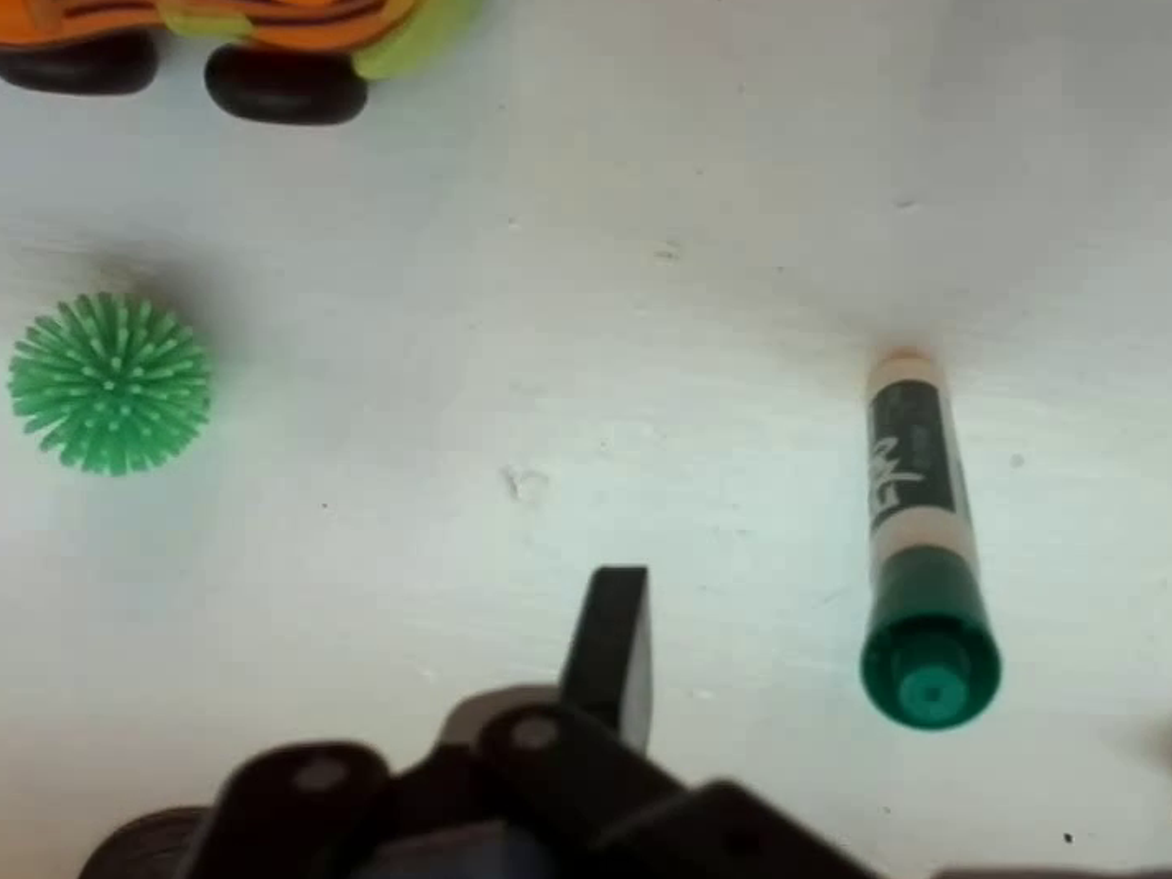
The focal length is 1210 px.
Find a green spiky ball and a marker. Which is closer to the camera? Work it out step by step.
Green spiky ball: pixel (112, 374), depth: about 24.3 cm
Marker: pixel (932, 662), depth: about 15.0 cm
Comparison: 15.0 < 24.3
Closer to the camera: marker
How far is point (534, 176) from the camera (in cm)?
25.1
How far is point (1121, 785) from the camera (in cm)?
29.1
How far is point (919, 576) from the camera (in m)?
0.16
